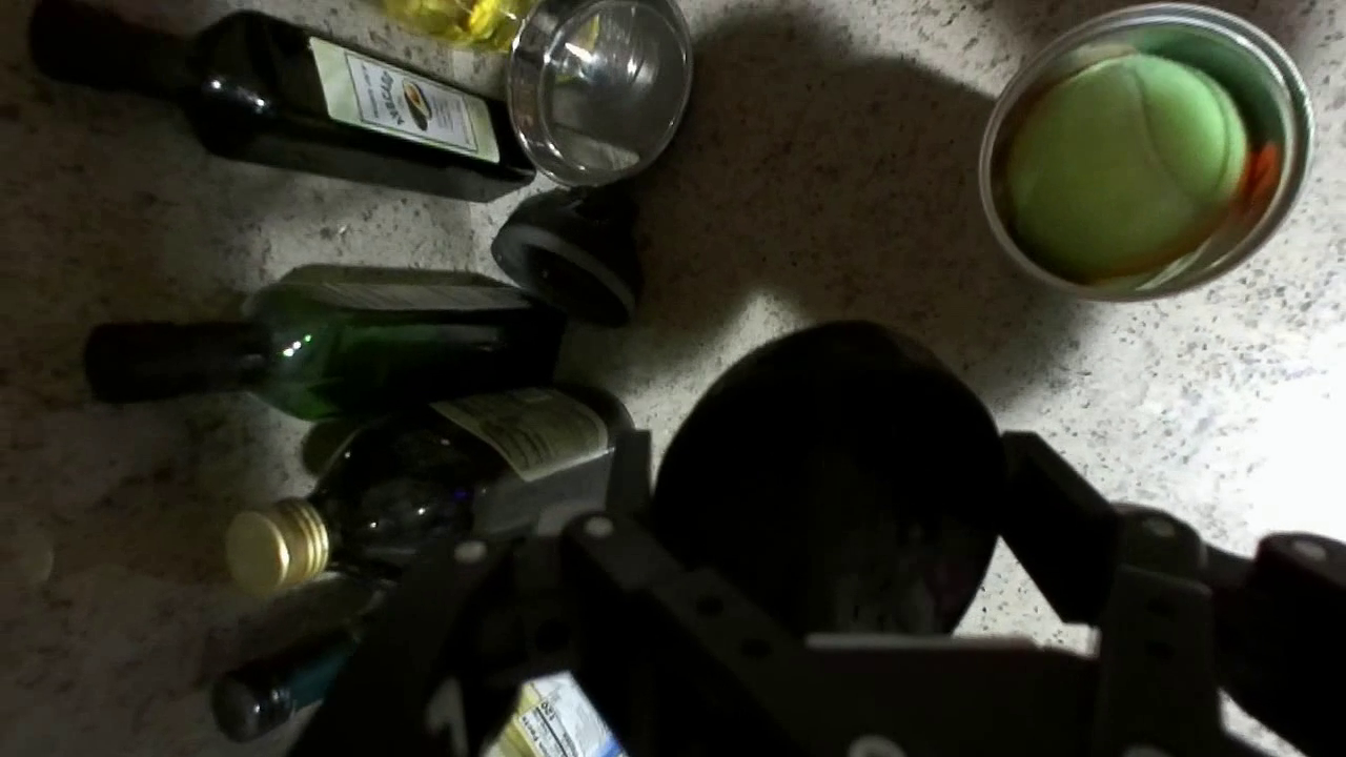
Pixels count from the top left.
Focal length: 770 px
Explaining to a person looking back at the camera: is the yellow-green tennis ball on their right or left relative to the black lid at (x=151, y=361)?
Left
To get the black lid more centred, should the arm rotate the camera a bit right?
No
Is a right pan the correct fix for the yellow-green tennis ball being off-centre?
Yes
